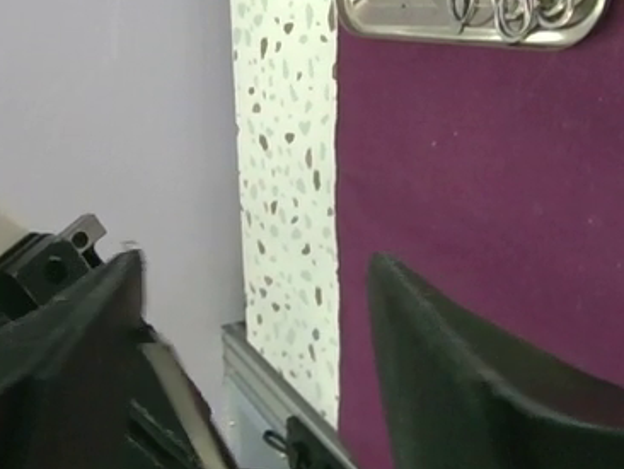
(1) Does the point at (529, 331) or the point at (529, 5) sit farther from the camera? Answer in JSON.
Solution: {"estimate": "point at (529, 331)"}
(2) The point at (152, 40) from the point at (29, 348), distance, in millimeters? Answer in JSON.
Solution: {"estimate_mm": 720}
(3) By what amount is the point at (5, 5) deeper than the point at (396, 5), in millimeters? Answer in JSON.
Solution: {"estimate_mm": 185}
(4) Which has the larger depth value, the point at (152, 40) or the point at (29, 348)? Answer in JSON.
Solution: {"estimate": "point at (152, 40)"}
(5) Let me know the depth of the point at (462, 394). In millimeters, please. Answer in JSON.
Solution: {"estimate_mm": 76}
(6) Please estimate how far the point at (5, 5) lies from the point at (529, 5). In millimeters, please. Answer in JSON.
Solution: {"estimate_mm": 540}
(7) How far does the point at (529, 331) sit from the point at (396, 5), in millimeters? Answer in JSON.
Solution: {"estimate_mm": 240}
